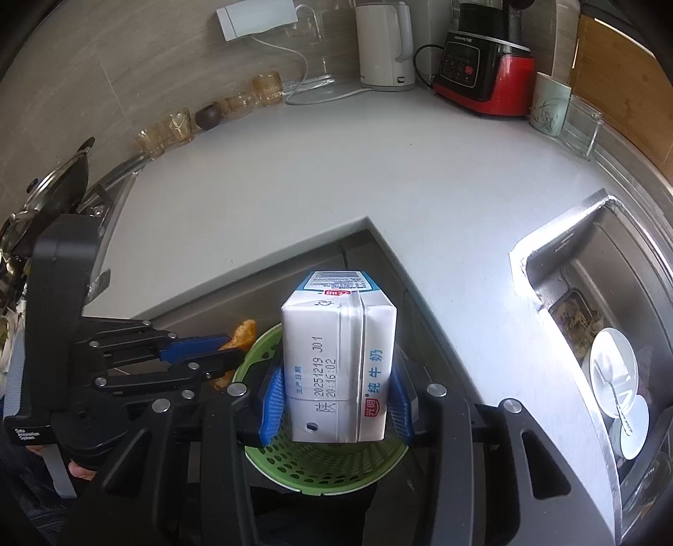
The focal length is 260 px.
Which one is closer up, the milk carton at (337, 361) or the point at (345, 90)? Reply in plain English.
Comparing how far the milk carton at (337, 361) and the point at (345, 90) are from the camera, the nearer is the milk carton at (337, 361).

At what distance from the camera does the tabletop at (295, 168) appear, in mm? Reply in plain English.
The tabletop at (295, 168) sits 348 mm from the camera.

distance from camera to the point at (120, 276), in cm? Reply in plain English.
The estimated depth of the point at (120, 276) from the camera is 28.8 cm.

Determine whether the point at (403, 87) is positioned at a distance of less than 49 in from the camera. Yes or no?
Yes.

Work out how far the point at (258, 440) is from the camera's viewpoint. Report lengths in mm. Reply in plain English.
The distance from the camera to the point at (258, 440) is 62 mm.

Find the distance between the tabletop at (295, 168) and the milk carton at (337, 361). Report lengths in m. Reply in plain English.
The Euclidean distance from the tabletop at (295, 168) to the milk carton at (337, 361) measures 0.325 m.

